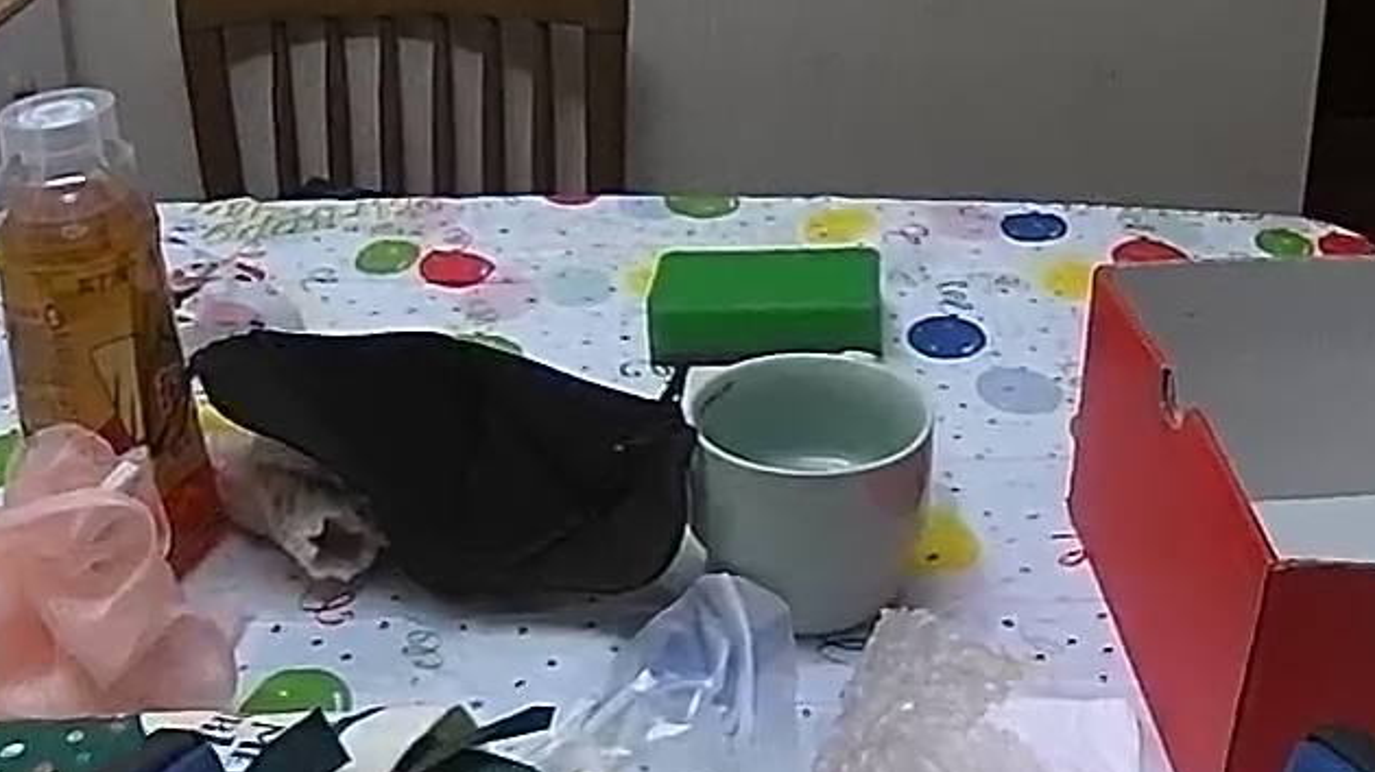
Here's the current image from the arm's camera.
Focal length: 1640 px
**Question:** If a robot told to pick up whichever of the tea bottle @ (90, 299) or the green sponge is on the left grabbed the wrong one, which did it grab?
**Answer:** the green sponge

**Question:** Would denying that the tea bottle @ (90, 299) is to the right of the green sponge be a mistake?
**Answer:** no

